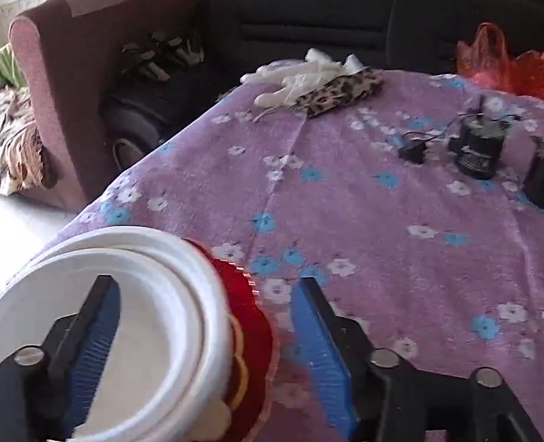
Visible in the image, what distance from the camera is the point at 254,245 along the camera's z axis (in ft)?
1.084

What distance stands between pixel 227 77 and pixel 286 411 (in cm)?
150.4

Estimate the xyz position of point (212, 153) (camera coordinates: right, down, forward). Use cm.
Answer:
(-7.0, -8.1, 43.8)

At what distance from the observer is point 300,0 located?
1.343 meters

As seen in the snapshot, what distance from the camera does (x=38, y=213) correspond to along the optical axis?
1.558 metres

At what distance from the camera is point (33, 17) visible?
0.890 metres

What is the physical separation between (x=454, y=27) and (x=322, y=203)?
123.1cm

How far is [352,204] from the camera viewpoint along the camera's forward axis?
0.366m

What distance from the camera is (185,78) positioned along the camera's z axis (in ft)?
4.347

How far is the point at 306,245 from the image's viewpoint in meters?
0.329

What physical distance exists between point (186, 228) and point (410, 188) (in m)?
0.236

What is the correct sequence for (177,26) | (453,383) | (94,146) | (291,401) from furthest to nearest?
(177,26) → (94,146) → (291,401) → (453,383)

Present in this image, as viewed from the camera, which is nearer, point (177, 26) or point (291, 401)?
point (291, 401)

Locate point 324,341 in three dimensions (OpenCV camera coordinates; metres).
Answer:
(0.014, 0.032, 0.095)

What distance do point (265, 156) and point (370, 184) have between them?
0.128 metres

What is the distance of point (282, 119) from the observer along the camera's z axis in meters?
0.507

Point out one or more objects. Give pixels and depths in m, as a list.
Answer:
- orange plastic bag [509,64]: 0.891 m
- black leather sofa [392,22]: 1.229 m
- purple flowered cloth [453,284]: 0.286 m
- leopard-print pouch [337,91]: 0.523 m

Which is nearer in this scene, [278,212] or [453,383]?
[453,383]
